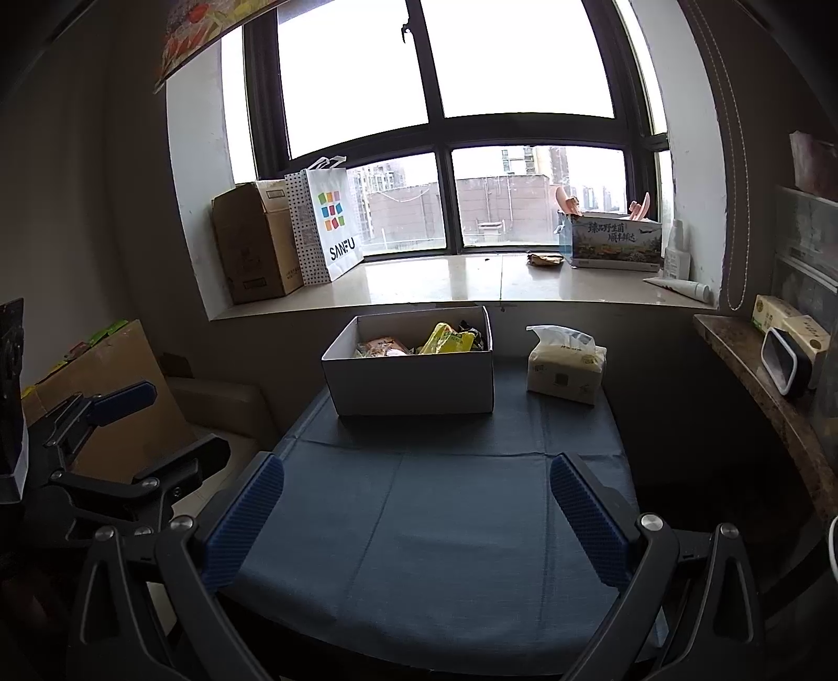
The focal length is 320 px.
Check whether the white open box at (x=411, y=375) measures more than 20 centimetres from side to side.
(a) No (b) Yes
(b) Yes
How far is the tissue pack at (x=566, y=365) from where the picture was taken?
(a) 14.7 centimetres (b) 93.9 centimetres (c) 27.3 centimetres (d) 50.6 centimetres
(d) 50.6 centimetres
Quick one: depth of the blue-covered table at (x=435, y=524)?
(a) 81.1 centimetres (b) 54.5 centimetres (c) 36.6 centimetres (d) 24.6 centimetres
(c) 36.6 centimetres
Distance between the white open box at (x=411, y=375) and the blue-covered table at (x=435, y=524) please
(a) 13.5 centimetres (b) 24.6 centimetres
(b) 24.6 centimetres
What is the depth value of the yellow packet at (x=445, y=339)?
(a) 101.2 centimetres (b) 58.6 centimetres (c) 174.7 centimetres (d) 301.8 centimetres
(b) 58.6 centimetres
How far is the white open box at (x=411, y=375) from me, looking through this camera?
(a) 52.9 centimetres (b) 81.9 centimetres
(a) 52.9 centimetres
